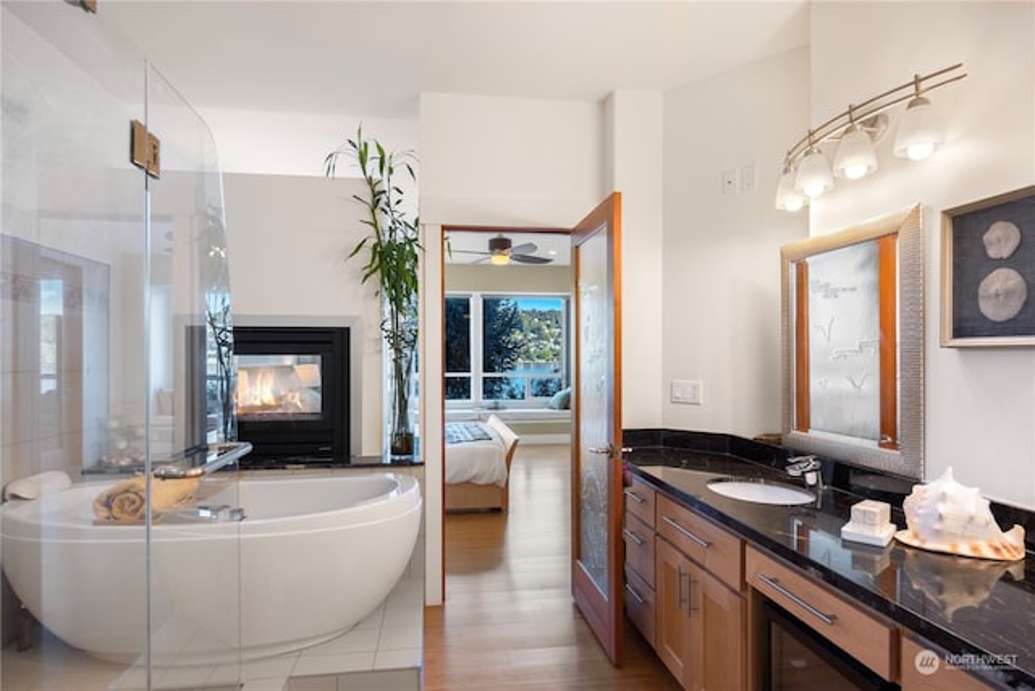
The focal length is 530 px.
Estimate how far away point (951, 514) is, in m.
1.35
